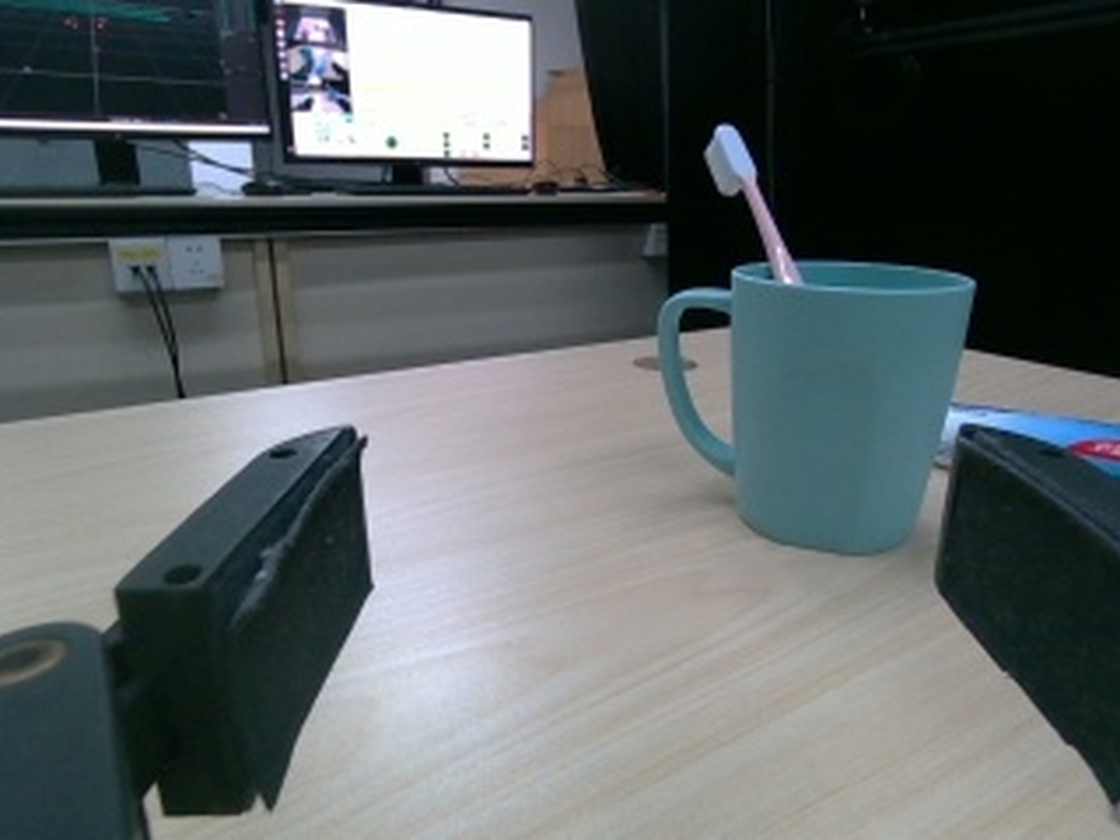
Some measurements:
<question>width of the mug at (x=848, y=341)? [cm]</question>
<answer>~10.8 centimeters</answer>
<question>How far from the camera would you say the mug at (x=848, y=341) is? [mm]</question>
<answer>~254 millimeters</answer>
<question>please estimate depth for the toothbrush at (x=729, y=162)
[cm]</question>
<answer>~32.9 centimeters</answer>
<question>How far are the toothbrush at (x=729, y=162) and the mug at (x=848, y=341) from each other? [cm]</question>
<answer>~11.6 centimeters</answer>
